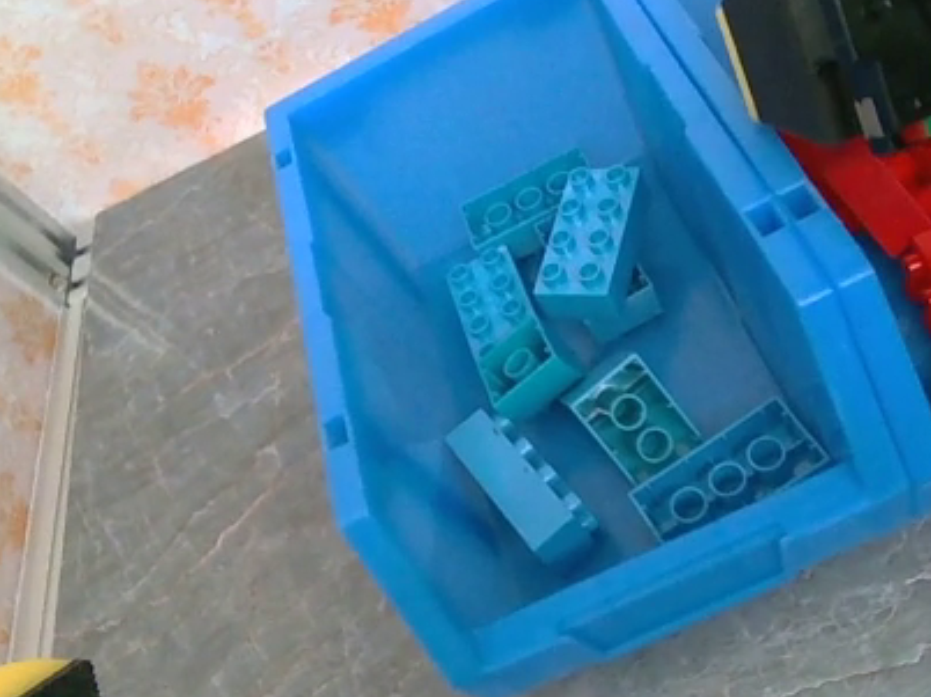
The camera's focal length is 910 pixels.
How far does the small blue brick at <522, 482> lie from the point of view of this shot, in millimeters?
It's 331 mm away.

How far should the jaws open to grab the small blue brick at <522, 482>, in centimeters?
I'd estimate 2.4 cm.

